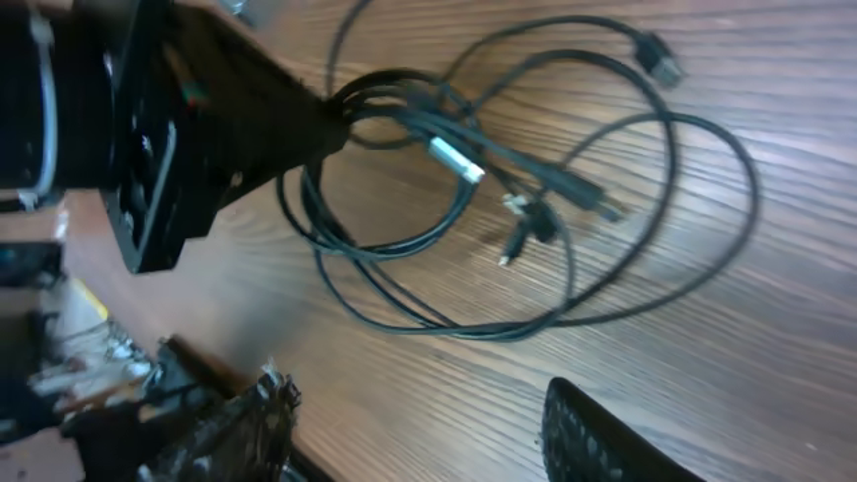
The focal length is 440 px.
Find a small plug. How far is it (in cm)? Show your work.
Location: (656, 59)
Edge pixels: (640, 39), (677, 83)
Apparent size = √((677 − 640)² + (83 − 39)²) = 57 px
True size ≈ 3.4 cm
Distance from the camera = focal length × true size ÷ apparent size = 440 × 3.4 ÷ 57 = 26.2 cm
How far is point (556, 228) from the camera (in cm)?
27.9
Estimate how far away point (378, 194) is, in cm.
36.1
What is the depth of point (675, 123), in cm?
24.1
